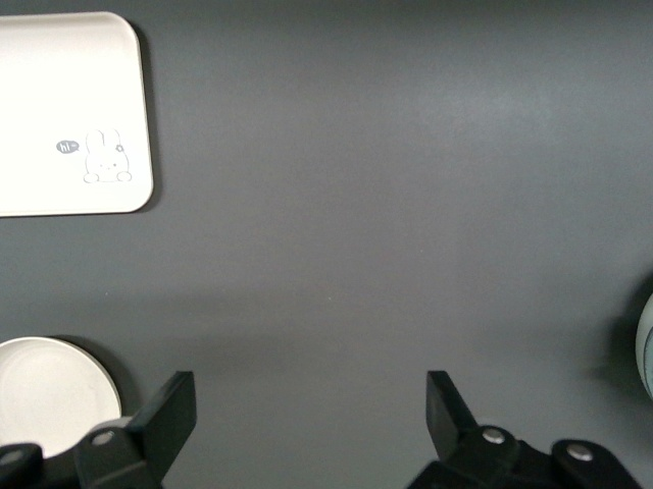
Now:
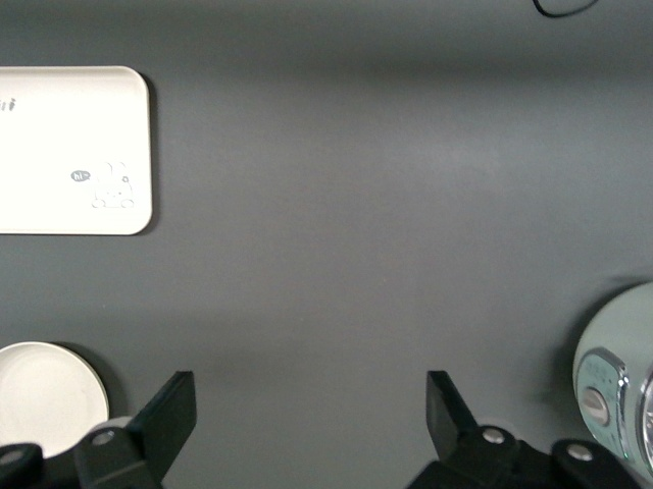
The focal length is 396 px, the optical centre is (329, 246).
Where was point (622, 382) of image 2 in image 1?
out of view
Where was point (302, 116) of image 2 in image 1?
[320, 64]
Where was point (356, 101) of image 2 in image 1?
[383, 43]
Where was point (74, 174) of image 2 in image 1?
[61, 145]
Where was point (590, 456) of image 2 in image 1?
on the gripper
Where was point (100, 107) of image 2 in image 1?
[84, 64]
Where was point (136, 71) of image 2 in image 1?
[122, 18]
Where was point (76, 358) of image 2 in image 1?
[79, 352]
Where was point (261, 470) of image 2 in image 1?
[291, 462]
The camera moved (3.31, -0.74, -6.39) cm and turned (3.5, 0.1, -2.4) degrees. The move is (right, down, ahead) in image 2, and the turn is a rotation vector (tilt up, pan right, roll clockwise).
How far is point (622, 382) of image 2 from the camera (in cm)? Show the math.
Same point in image 1: out of view, so can't triangulate
Estimated depth ≈ 42.2 cm
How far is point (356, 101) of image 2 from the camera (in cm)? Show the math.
Same point in image 1: (383, 43)
Lens distortion: small
Corrected for the turn = (383, 43) rotated by (-3.5, -0.1, 2.4) degrees = (388, 75)
Parallax in x = 388 − 356 = 32 px
Pixels from centre = 388 − 329 = 59 px
Depth = (focal length × move right − pixels from centre × move ahead) / parallax = (396 × 3.31 − 59 × (-6.39)) / 32 = (1310.76 − (-377.01)) / 32 = 1687.77 / 32 = 52.7 cm
